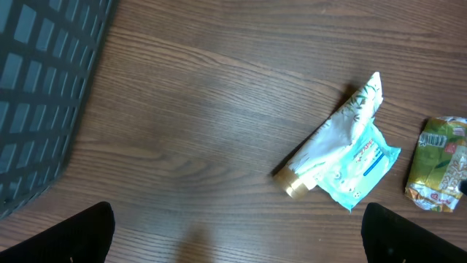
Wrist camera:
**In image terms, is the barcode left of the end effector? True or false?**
false

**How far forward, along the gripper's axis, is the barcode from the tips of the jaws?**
9.8 inches

